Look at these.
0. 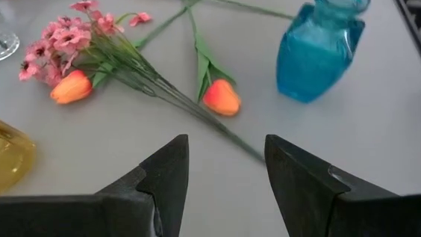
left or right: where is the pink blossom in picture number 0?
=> left
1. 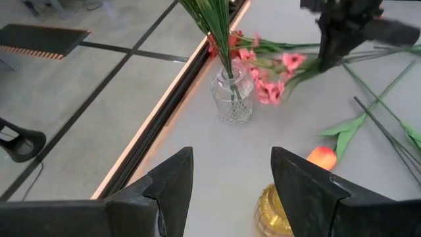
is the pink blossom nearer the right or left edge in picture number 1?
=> right
